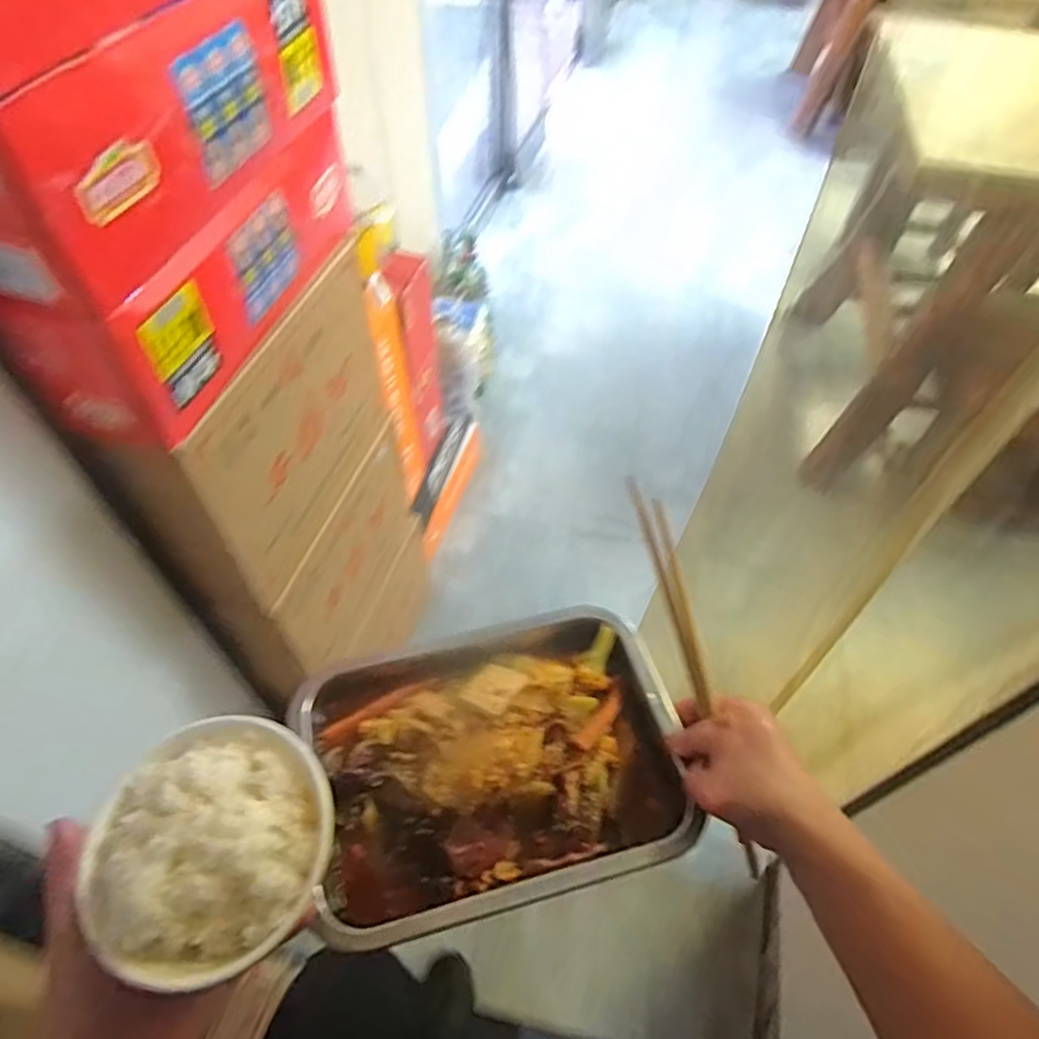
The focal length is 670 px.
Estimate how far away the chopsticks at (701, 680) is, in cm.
45.7
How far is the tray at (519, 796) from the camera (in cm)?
46.9
